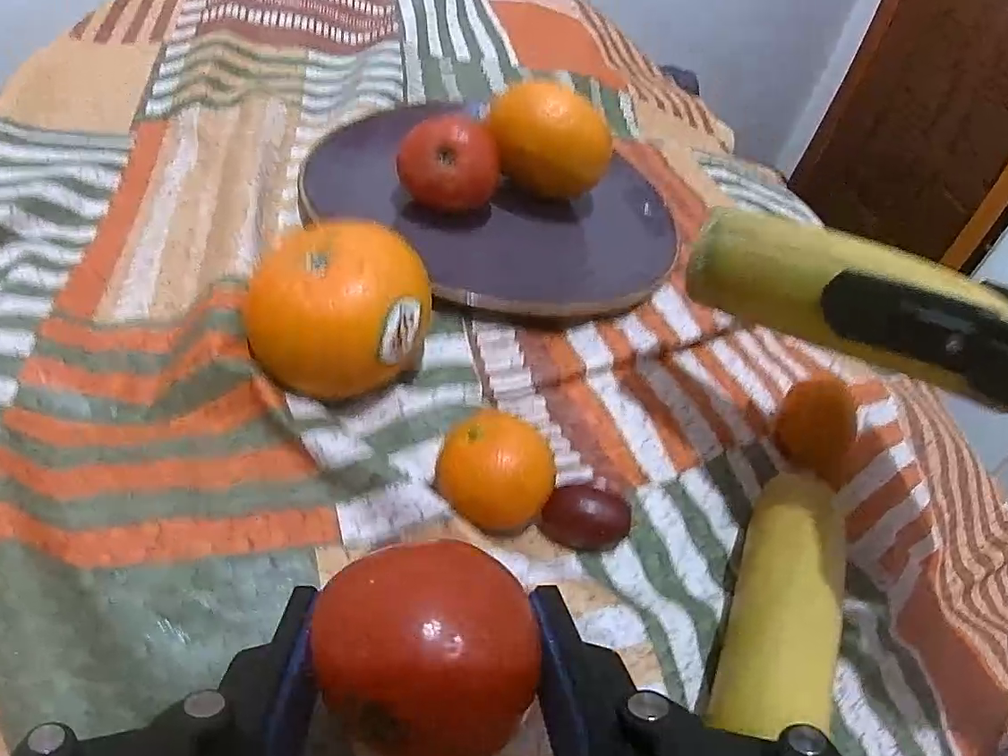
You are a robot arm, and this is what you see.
In the wrist camera image, does the red tomato located at x=450, y=152 need to be moved right or left to be at the long yellow cylinder fruit located at x=783, y=624?
Answer:
right
As seen in the frame, should the long yellow cylinder fruit located at x=783, y=624 be carried up or down to reach the red tomato located at x=450, y=152?
Answer:
up
Where the long yellow cylinder fruit located at x=783, y=624 is the reference, is the large stickered orange located at x=340, y=301 right or left of it in the photo?
Answer:
left
